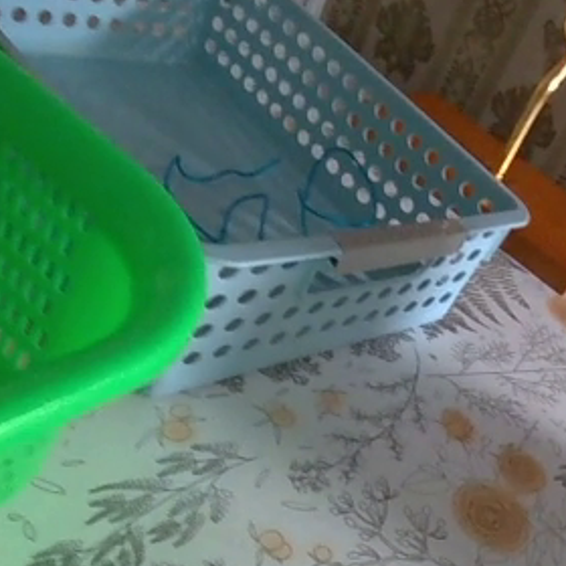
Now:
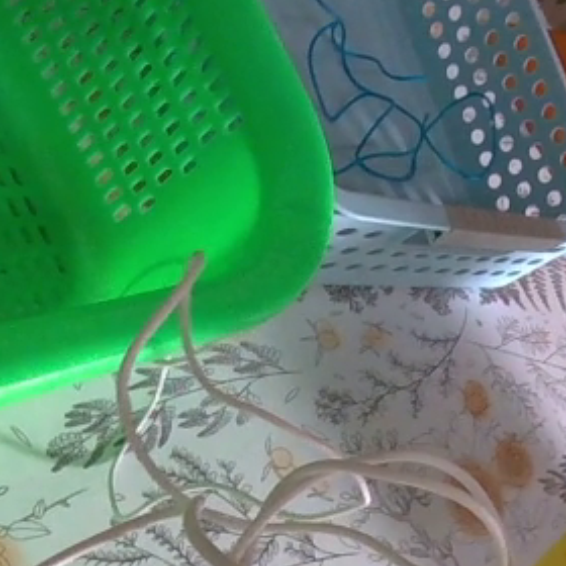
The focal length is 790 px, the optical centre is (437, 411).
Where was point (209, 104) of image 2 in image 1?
[58, 216]
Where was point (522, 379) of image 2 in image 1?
[498, 392]
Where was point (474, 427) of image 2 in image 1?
[465, 451]
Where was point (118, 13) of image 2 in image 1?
out of view
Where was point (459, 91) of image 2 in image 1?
[331, 165]
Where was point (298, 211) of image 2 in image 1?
[166, 266]
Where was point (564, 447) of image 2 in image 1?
out of view
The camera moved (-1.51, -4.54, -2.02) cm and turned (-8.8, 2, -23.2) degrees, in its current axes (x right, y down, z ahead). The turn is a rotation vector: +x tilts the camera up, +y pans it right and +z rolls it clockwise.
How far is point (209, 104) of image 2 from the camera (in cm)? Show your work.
Match in image 1: (58, 216)
Lens distortion: small
With the camera's turn undone = (58, 216) rotated by (8.8, -2, 23.2) degrees = (140, -75)
Shift in y = -75 - 104 = -179 px
Pixels from centre = -75 - 411 = -486 px
Depth = (focal length * move down - pixels from centre * move ahead) / shift = (790 * (-4.54) - (-486) * (-2.02)) / (-179) = (-3586.6 - 981.72) / (-179) = -4568.32 / (-179) = 25.5 cm
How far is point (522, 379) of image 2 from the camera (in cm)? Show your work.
Match in image 1: (498, 392)
Lens distortion: small
With the camera's turn undone = (498, 392) rotated by (8.8, -2, 23.2) degrees = (499, 293)
Shift in y = 293 - 379 = -86 px
Pixels from centre = 293 - 411 = -118 px
Depth = (focal length * move down - pixels from centre * move ahead) / shift = (790 * (-4.54) - (-118) * (-2.02)) / (-86) = (-3586.6 - 238.36) / (-86) = -3824.96 / (-86) = 44.5 cm
